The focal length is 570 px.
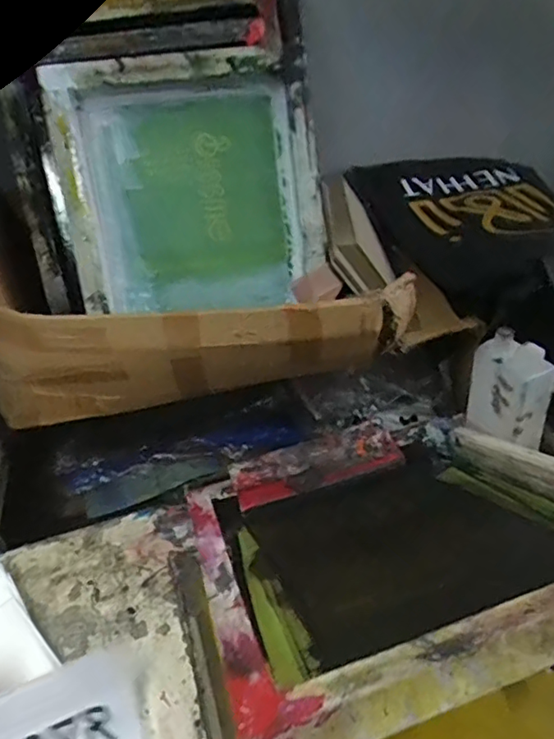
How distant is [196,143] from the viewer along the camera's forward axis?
0.853 metres

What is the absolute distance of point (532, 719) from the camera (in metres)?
0.610

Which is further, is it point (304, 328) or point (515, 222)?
point (515, 222)

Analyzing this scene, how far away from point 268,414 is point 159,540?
36.5cm

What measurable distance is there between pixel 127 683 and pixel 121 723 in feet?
0.134

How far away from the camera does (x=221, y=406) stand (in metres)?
1.106

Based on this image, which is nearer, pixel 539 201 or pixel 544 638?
pixel 544 638

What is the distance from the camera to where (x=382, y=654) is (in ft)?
1.265

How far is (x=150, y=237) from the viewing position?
87.6cm

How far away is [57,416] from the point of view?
884 millimetres

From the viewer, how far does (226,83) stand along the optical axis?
80.8 cm

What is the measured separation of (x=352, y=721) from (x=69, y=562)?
56.2 cm

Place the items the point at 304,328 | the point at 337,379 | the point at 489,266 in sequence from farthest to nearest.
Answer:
the point at 337,379 → the point at 489,266 → the point at 304,328

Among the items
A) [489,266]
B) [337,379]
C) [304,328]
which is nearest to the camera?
[304,328]

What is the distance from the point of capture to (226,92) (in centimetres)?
81.6

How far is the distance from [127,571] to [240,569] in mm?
227

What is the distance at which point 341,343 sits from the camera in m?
0.809

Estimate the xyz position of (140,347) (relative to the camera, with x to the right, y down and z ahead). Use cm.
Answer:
(-18.2, -2.9, 76.5)

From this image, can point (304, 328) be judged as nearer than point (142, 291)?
Yes

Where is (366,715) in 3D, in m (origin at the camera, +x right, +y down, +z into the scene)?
(0.056, 0.215, 0.357)

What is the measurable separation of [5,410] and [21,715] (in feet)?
1.399

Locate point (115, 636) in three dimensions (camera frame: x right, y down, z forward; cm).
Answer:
(-20.1, 33.2, 71.3)

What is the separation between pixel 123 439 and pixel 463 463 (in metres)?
0.636
